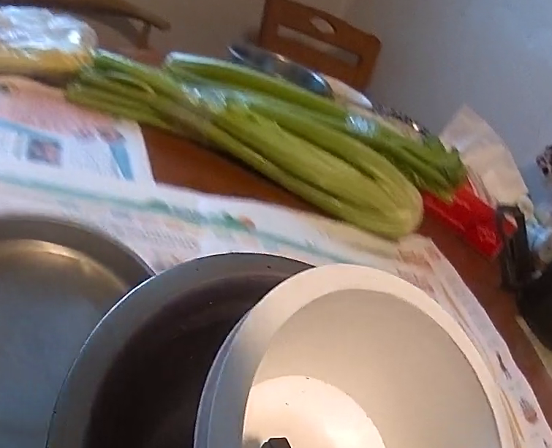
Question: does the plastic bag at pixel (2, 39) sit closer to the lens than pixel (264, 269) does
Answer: no

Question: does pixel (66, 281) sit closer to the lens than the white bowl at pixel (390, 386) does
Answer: no

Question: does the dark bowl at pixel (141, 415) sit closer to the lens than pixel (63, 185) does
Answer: yes

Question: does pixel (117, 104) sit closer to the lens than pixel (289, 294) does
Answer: no

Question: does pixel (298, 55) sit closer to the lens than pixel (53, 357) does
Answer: no

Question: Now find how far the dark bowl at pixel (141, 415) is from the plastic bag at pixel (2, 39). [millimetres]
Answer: 489 mm

